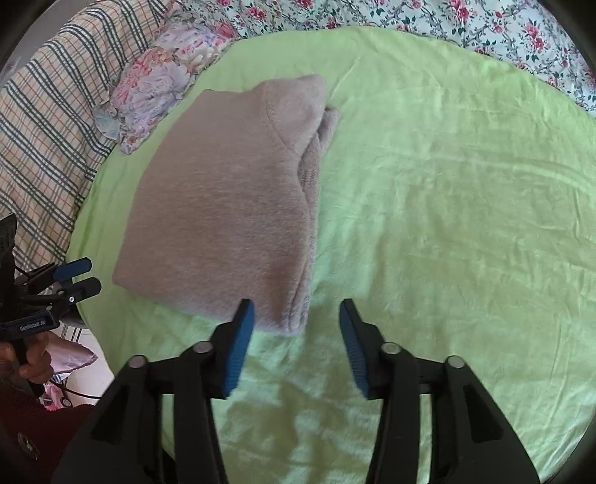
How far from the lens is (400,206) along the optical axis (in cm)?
18.3

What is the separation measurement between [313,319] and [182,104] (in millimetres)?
516

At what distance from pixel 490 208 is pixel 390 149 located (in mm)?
115

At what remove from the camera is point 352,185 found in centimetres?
20.2

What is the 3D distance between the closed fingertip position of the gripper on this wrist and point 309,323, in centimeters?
4.4

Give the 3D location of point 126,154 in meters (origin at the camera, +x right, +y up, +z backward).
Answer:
(-0.394, 0.216, -0.393)

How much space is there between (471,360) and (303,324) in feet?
0.395

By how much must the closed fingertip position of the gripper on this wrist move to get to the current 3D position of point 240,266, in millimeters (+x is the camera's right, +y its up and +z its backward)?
(-41, 22, -33)

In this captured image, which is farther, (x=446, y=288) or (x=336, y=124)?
(x=336, y=124)

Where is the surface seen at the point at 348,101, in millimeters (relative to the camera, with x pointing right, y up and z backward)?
(64, 180, -238)

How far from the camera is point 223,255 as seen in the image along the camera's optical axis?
16.7 cm

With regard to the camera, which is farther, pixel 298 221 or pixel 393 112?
pixel 393 112

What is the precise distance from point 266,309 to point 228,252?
0.178ft

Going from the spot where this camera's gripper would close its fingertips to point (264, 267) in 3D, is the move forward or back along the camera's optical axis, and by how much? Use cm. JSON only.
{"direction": "forward", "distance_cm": 3.0}

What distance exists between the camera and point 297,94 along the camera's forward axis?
19.7 centimetres

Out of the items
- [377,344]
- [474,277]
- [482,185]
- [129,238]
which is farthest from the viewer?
[129,238]

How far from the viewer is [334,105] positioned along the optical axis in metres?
0.239

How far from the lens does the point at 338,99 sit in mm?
243

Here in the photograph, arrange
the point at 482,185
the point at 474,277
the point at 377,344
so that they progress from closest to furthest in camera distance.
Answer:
1. the point at 377,344
2. the point at 474,277
3. the point at 482,185

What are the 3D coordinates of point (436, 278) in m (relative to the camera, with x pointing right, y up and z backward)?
(0.100, -0.022, -0.142)

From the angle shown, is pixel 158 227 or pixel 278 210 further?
pixel 158 227

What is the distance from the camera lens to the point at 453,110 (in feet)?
0.627

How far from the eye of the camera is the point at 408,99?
0.215m

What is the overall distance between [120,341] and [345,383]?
0.857ft

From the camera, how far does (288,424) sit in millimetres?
131

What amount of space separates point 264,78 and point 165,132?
0.737ft

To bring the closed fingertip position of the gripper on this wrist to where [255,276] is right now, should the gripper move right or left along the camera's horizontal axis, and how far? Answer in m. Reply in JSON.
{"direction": "left", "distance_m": 0.030}
